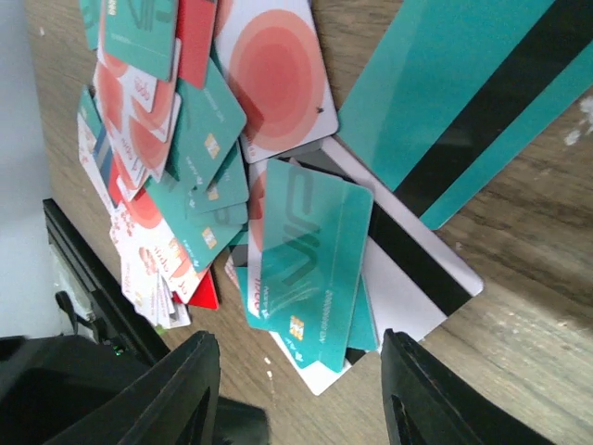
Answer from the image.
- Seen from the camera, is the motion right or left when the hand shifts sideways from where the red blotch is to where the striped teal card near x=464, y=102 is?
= right
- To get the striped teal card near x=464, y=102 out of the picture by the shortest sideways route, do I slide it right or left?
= right
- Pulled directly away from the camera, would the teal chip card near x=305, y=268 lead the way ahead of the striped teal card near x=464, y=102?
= yes
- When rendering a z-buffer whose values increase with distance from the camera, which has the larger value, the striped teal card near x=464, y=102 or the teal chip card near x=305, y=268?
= the teal chip card
